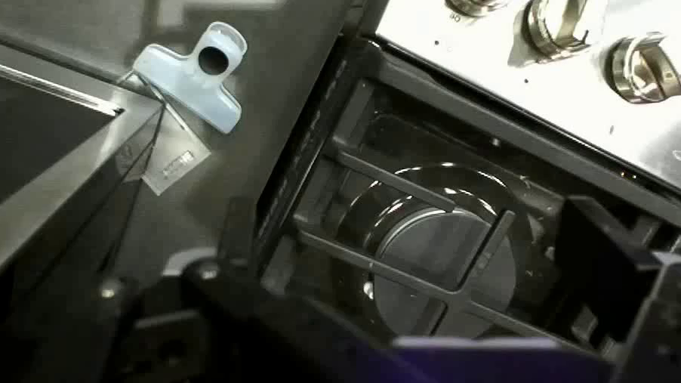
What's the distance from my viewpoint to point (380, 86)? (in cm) About 36.7 cm.
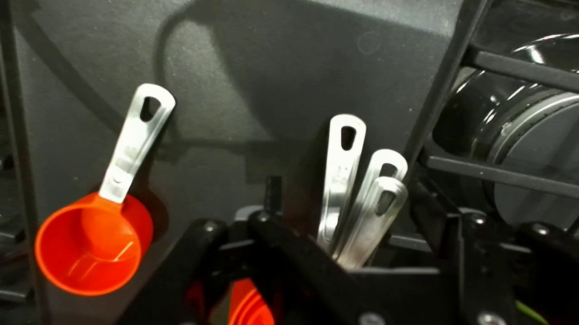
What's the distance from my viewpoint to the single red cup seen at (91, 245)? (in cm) About 21.3 cm.
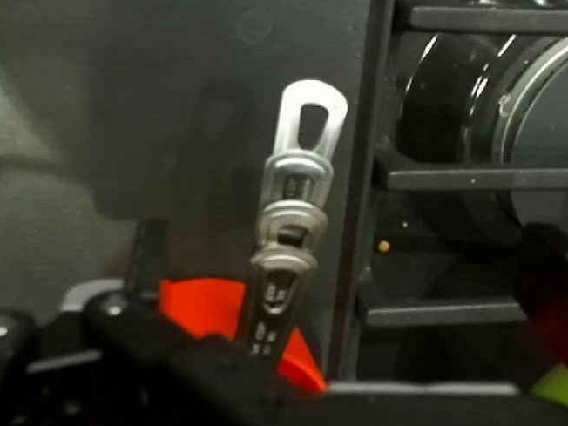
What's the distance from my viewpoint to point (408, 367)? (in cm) About 37.6 cm.
